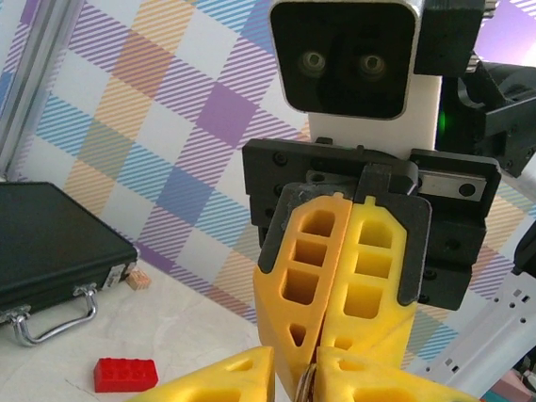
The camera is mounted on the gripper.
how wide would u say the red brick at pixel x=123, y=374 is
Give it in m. 0.036 meters.
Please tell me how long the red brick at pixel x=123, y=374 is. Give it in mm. 67 millimeters.
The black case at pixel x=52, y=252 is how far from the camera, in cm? 45.0 centimeters.
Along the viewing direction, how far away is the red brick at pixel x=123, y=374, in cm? 40.7 centimeters.
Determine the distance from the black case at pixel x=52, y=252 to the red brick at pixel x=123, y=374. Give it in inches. 6.9 inches.
